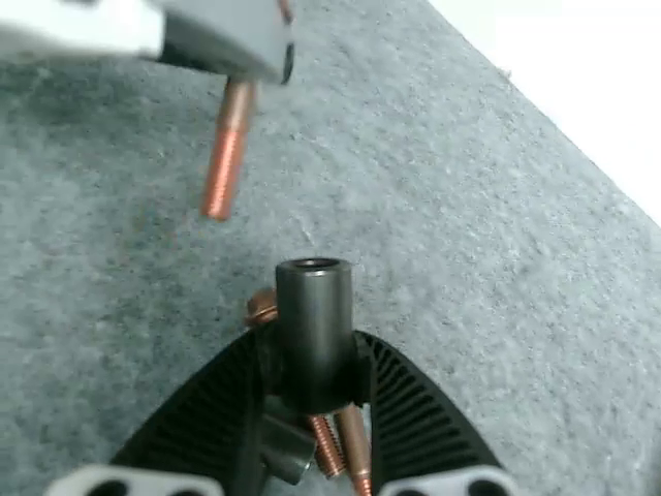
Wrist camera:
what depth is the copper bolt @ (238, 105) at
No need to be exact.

Approximately 0.14 meters.

